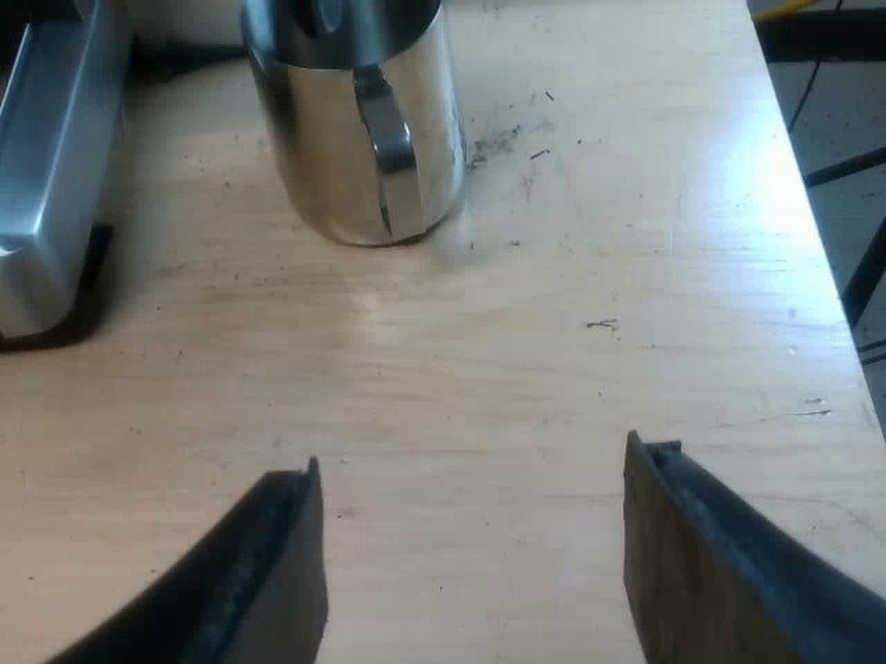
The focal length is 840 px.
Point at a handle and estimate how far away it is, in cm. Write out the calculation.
Position in the image: (377, 103)
Endpoints: (372, 65), (409, 237)
Span in pixels = √((409 - 372)² + (237 - 65)²) = 176 px
Physical span ≈ 6.3 cm
Depth = focal length × physical span / span in pixels = 840 × 6.3 / 176 = 30.1 cm
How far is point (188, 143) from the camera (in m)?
0.396
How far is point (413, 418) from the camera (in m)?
0.310
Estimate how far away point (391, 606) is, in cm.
27.4
